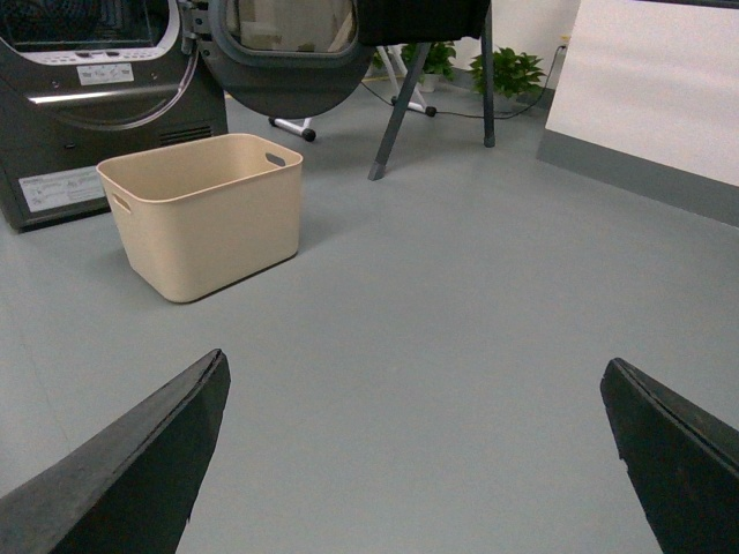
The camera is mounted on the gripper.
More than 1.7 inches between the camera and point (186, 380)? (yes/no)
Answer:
Yes
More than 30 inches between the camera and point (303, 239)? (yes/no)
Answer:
Yes
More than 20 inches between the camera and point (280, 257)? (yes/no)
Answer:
Yes
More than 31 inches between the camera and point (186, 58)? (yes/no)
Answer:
Yes
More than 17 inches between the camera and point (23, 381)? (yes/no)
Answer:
Yes
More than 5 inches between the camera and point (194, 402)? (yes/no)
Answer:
No
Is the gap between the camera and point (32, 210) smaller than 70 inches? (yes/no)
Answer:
Yes
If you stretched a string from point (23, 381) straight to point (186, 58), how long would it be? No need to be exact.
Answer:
The estimated distance from point (186, 58) to point (23, 381) is 37 inches.
